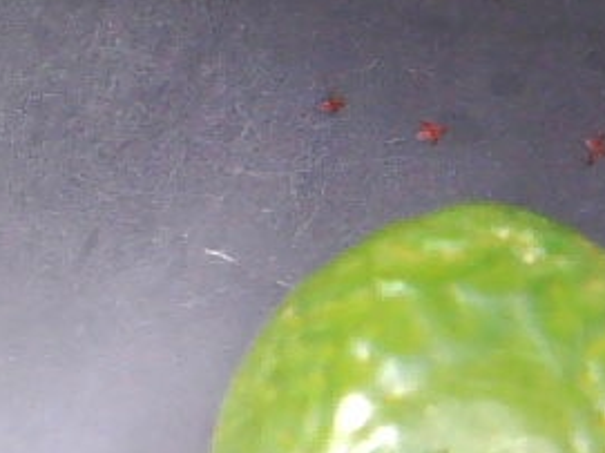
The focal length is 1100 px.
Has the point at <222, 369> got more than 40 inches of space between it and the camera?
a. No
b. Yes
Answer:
a. No
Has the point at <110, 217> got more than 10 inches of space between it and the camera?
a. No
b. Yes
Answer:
b. Yes
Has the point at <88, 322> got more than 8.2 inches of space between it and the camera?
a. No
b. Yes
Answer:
b. Yes
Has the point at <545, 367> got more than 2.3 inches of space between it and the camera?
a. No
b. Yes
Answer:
b. Yes
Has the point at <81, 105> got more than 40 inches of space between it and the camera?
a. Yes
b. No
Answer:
b. No
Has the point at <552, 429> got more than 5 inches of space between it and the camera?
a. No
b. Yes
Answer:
a. No
